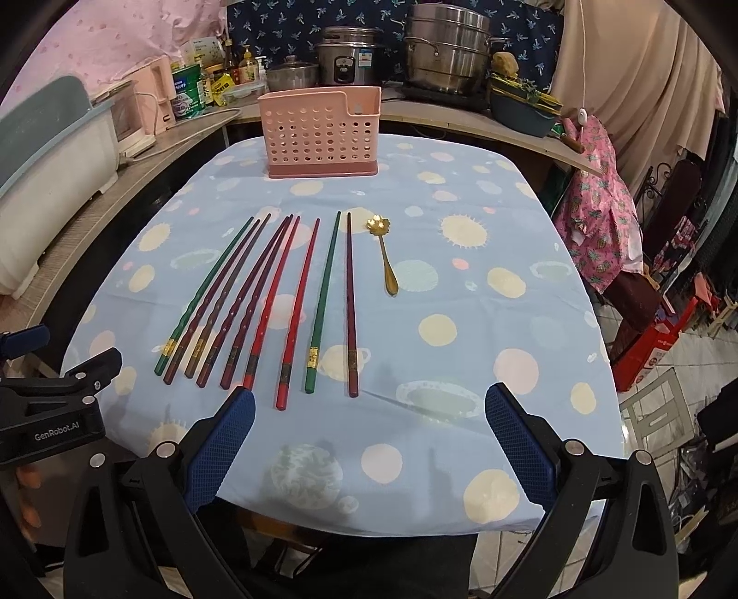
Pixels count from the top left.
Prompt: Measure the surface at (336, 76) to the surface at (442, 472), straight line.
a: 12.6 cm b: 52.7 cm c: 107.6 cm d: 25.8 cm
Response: c

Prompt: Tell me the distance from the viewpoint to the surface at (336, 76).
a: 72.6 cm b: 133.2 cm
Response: a

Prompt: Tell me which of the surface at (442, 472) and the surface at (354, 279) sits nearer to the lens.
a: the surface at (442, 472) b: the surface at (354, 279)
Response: a

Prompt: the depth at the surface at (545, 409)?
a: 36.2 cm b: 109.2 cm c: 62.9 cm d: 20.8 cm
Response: d

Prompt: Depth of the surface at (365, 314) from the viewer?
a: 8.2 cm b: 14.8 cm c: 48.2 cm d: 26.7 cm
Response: d

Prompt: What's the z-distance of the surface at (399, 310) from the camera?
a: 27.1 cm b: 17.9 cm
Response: a

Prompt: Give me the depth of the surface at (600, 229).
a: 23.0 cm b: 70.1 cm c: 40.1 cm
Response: b

